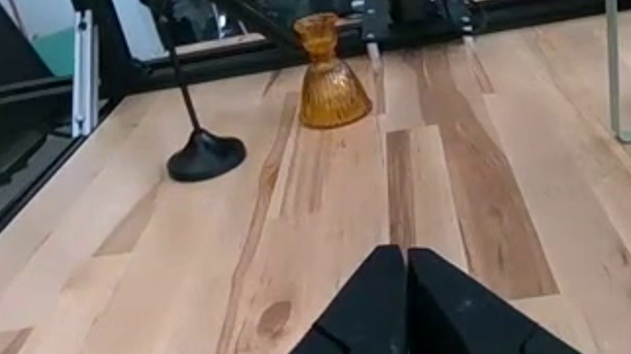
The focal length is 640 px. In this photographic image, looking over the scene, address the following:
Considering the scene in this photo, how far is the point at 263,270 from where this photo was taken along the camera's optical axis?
410mm

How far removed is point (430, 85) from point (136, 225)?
0.31m

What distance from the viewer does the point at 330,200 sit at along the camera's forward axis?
47.0 cm

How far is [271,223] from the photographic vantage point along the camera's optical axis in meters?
0.46

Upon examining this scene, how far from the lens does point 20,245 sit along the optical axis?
0.51 meters

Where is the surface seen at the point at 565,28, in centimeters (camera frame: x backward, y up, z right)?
(-68.9, 16.6, 27.9)

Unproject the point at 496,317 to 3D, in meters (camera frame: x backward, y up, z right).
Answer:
(-0.076, -0.017, 0.022)

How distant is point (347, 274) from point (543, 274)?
0.11m

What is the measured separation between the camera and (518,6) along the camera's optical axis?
737mm

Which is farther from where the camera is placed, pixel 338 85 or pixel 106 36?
pixel 106 36

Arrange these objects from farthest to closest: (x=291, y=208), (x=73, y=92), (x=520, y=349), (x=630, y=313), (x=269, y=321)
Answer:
(x=73, y=92)
(x=291, y=208)
(x=269, y=321)
(x=630, y=313)
(x=520, y=349)

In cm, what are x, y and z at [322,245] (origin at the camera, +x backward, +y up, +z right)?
(-42.0, -4.5, 0.5)

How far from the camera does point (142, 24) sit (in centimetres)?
78.8

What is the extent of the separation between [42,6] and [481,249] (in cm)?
396.4

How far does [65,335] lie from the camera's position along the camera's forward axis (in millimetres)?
395

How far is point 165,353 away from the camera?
361 mm

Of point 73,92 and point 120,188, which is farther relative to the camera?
point 73,92

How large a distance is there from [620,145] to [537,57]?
0.21 metres

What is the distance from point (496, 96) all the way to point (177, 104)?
0.37 m

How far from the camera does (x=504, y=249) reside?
372 mm

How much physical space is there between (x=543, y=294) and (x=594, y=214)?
82 millimetres

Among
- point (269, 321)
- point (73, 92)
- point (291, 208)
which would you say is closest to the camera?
point (269, 321)

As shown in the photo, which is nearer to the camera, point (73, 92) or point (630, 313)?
point (630, 313)
